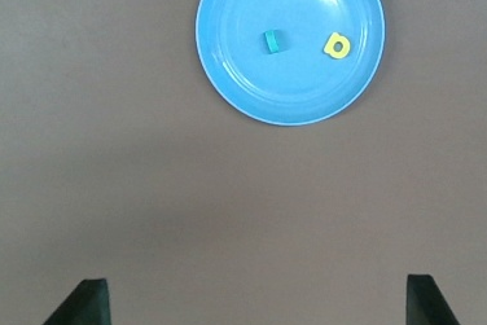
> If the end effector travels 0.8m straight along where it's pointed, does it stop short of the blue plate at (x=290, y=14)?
Nope
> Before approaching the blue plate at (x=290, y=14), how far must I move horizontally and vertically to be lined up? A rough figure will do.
Shift 0.01m to the right and 0.12m up.
